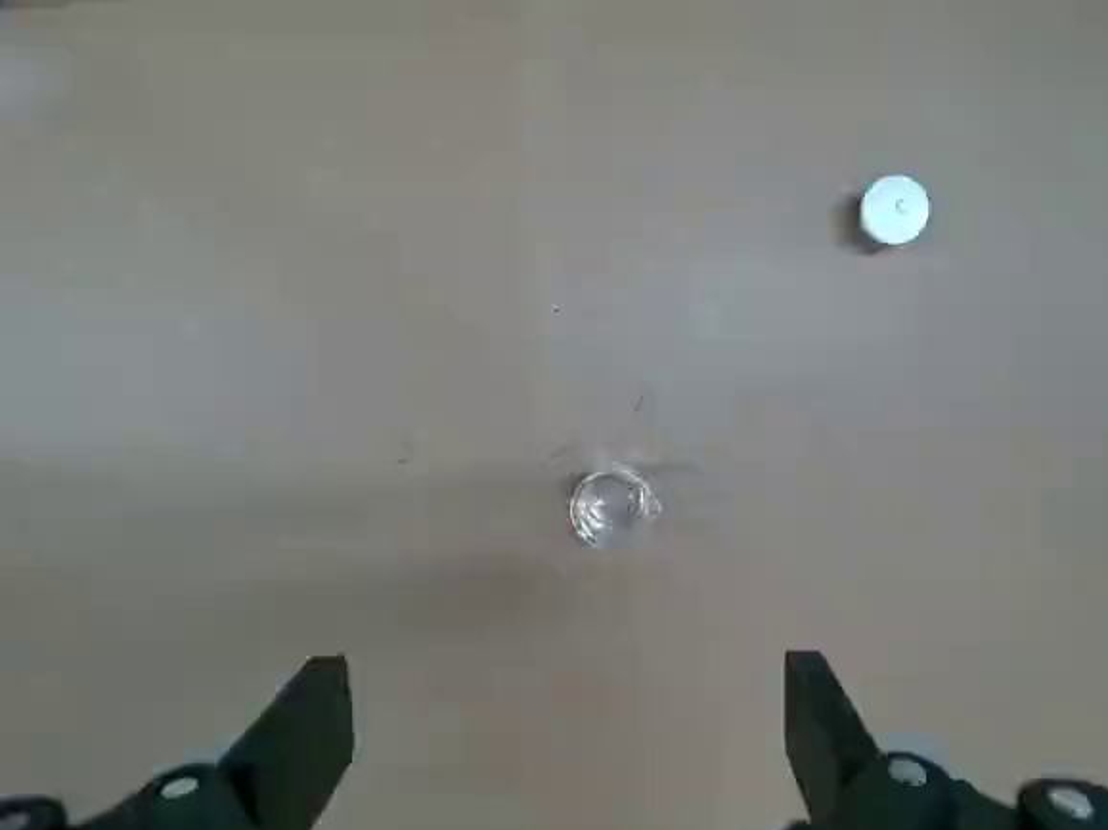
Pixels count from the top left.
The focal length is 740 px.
What's the actual width across the small white capped bottle at (892, 207)? (Unit: millimetres) Tell me briefly. -> My estimate is 54 millimetres.
